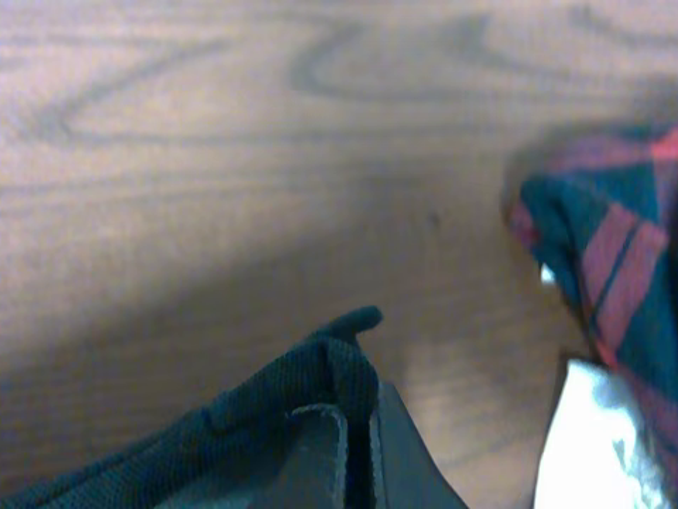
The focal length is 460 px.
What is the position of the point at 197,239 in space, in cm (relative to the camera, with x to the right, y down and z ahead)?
(-6.9, -0.7, 22.8)

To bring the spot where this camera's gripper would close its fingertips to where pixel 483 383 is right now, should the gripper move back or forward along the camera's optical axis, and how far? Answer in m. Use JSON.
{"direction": "forward", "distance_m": 0.116}

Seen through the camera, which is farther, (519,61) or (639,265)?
(519,61)

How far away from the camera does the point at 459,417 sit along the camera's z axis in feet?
0.682

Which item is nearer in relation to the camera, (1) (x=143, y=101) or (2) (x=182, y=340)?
(2) (x=182, y=340)

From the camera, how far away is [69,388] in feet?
0.694

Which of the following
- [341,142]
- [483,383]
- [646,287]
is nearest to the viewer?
[646,287]

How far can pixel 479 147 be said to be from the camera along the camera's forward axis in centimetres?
24.0

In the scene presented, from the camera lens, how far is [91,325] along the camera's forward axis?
0.218 meters

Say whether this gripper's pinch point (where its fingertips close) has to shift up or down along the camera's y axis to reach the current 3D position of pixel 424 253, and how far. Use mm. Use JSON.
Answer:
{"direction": "up", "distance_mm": 35}

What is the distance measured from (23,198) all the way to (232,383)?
14.1 cm

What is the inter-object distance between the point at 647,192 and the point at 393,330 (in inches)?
4.85

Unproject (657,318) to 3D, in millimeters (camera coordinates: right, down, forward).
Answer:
(121, 24, 168)

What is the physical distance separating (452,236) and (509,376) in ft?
0.236

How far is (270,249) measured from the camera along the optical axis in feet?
0.745

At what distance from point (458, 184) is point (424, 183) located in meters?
0.018

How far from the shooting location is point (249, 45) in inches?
10.05

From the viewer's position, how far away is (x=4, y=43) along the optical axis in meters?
0.255

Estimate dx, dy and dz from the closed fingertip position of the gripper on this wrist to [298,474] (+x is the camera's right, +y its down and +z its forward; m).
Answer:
(-0.009, -0.006, -0.035)

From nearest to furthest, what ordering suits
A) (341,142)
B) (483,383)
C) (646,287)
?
1. (646,287)
2. (483,383)
3. (341,142)

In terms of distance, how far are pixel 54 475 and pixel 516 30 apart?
0.324 meters

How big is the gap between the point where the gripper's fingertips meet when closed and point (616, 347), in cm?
13.6

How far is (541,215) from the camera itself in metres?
0.202

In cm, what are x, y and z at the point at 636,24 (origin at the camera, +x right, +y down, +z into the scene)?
(17.6, -13.6, 26.0)

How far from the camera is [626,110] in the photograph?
0.246 metres

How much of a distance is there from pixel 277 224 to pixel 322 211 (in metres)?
0.023
